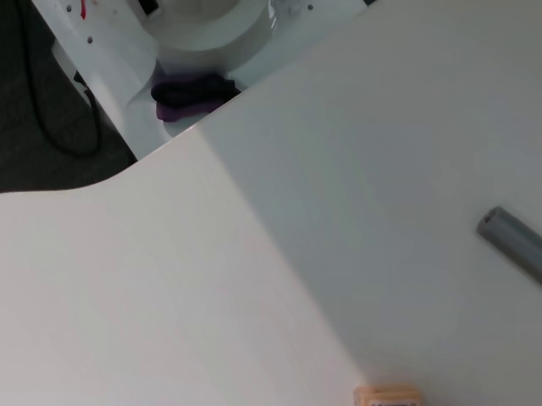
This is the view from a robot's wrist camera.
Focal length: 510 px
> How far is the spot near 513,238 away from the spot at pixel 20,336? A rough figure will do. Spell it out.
nineteen centimetres
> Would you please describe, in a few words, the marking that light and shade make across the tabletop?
A straight diagonal shadow edge
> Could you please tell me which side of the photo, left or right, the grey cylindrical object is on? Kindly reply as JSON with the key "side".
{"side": "right"}
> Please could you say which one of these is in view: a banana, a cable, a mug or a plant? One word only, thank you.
Cable
